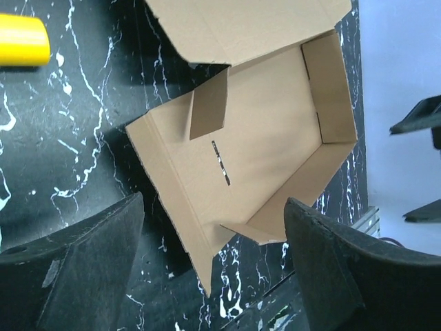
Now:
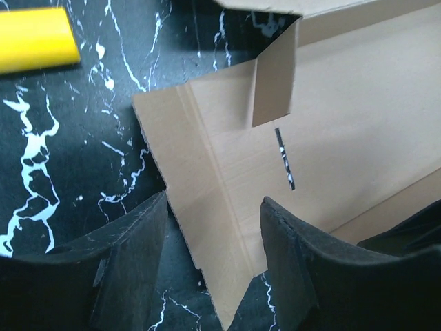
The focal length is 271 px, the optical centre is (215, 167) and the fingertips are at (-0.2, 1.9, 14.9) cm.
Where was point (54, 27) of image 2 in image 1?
[33, 33]
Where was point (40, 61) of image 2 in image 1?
[11, 59]
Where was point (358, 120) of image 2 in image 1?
[263, 131]
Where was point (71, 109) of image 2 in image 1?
[29, 108]
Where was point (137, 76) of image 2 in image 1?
[92, 85]
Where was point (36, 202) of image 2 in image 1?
out of view
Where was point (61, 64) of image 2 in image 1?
[25, 66]
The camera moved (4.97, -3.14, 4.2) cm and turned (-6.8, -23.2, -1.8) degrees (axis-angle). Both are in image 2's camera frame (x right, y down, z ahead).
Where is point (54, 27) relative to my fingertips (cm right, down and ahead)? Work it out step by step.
Same point in image 1: (33, 33)
Lens distortion: small
Corrected for the turn = (33, 33) rotated by (6.8, 23.2, 1.8) degrees = (162, 12)
Parallax in x = 162 - 54 = 108 px
Pixels from centre = 162 - 215 = -53 px
Depth = (focal length * move right - pixels from centre * move ahead) / parallax = (271 * 4.97 - (-53) * 4.2) / 108 = (1346.87 - (-222.6)) / 108 = 1569.47 / 108 = 14.5 cm
Right of the camera = (x - centre x) * depth / focal length = (54 - 215) * 14.5 / 271 = -8.6 cm
Down from the camera = (y - centre y) * depth / focal length = (27 - 167) * 14.5 / 271 = -7.5 cm
Offset = (right, down, depth) - fingertips = (-8.6, -7.5, 14.5) - (-0.2, 1.9, 14.9) = (-8.4, -9.4, -0.4) cm
Would closing now pinch that exact spot? no
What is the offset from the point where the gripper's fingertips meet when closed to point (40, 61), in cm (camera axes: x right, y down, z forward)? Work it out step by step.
Same point in image 1: (11, 59)
Lens distortion: small
Corrected for the turn = (11, 59) rotated by (6.8, 23.2, 1.8) degrees = (146, 39)
Parallax in x = 146 - 40 = 106 px
Pixels from centre = 146 - 215 = -69 px
Depth = (focal length * move right - pixels from centre * move ahead) / parallax = (271 * 4.97 - (-69) * 4.2) / 106 = (1346.87 - (-289.8)) / 106 = 1636.67 / 106 = 15.4 cm
Right of the camera: about -10.1 cm
Down from the camera: about -6.2 cm
Offset = (right, down, depth) - fingertips = (-10.1, -6.2, 15.4) - (-0.2, 1.9, 14.9) = (-9.9, -8.1, 0.5) cm
Would closing now pinch that exact spot? no
